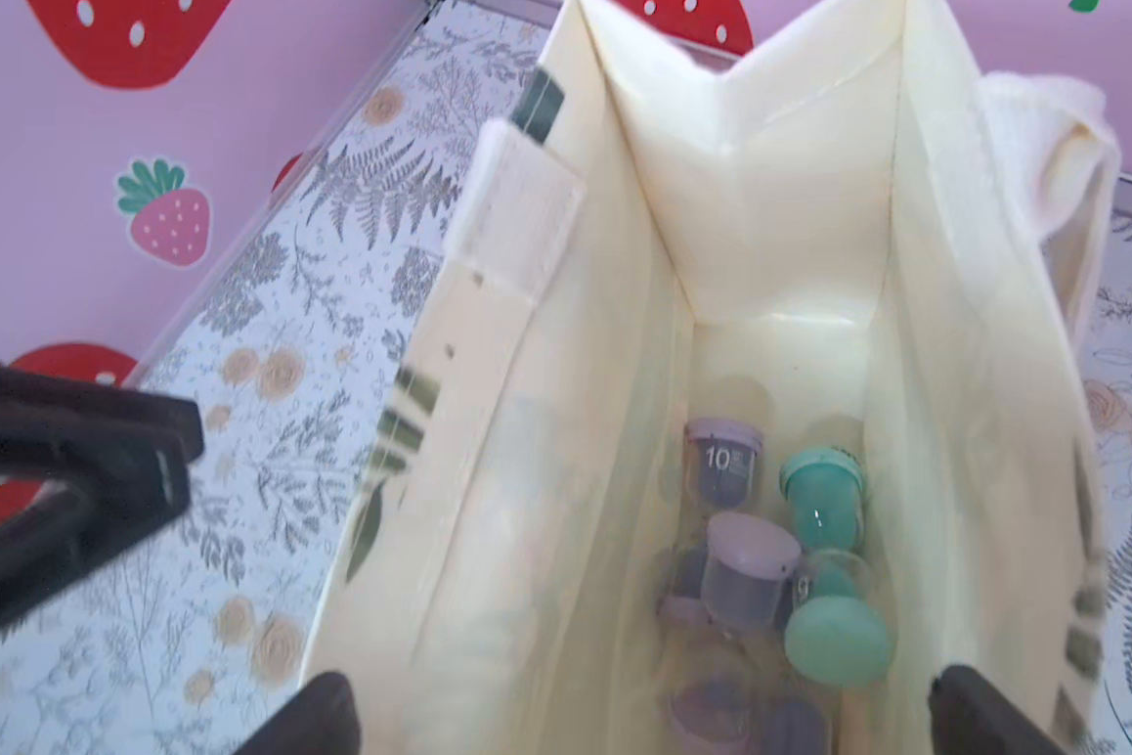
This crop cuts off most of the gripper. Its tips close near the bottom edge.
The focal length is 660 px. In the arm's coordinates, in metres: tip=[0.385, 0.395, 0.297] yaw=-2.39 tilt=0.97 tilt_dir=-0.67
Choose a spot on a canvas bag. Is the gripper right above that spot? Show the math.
Canvas bag: at (849, 186)
Going straight down, the gripper lands at: (760, 719)
Offset right in the picture ~ 0.054 m
Offset up in the picture ~ 0.152 m
Picture right, in the arm's axes = (cos(yaw), sin(yaw)) = (cos(-2.39), sin(-2.39)) = (-0.731, -0.683)
Picture up, in the arm's axes = (-sin(yaw), cos(yaw)) = (0.683, -0.731)
Move = offset right * picture right + offset up * picture up = 0.054 * (-0.731, -0.683) + 0.152 * (0.683, -0.731) = (0.064, -0.148) m
New position = tip + move = (0.385, 0.395) + (0.064, -0.148) = (0.449, 0.247) m
Distance to move = sqrt(0.064**2 + (-0.148)**2) = 0.161 m
Lined up (within 0.02 m)? 0.161 >= 0.02, so no
